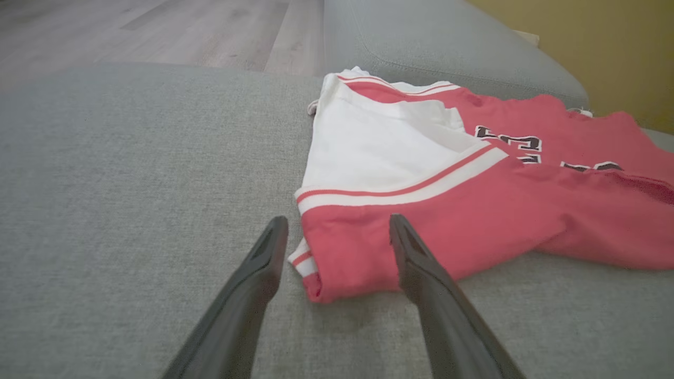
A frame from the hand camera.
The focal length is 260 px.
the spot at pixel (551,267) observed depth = 14.4 cm.
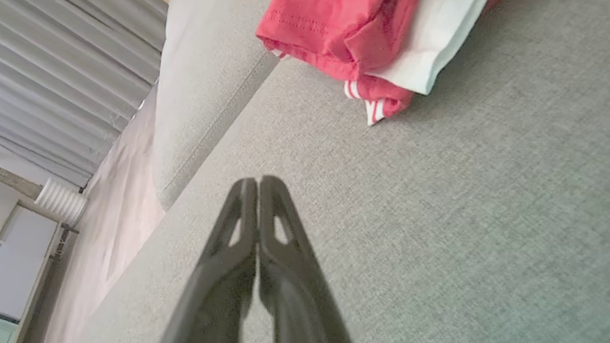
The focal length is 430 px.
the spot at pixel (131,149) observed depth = 298.8 cm.
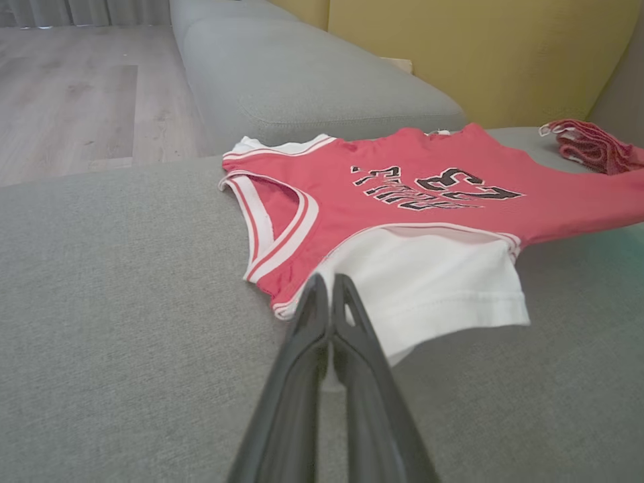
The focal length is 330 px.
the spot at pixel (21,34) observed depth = 243.7 cm.
